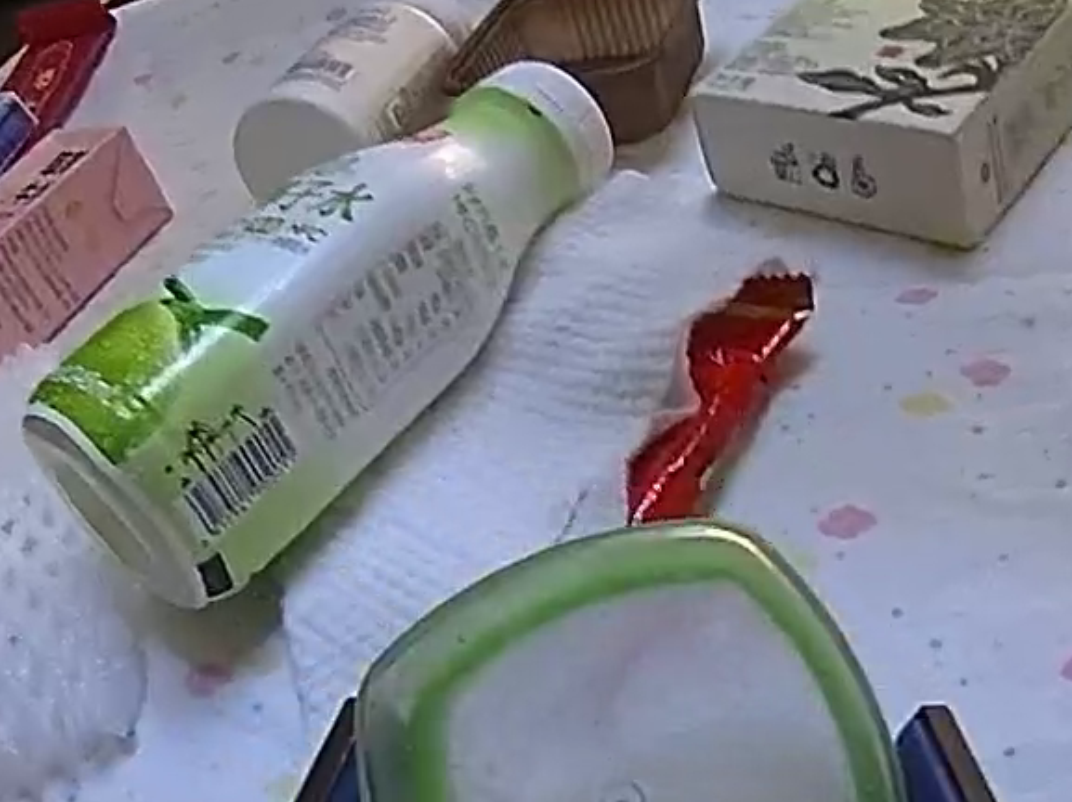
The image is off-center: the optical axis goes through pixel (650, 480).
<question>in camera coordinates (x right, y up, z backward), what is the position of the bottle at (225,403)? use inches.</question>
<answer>(-3.1, 0.3, -8.0)</answer>
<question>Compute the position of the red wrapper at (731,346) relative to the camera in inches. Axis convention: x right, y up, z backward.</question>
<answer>(0.7, 0.8, -9.0)</answer>
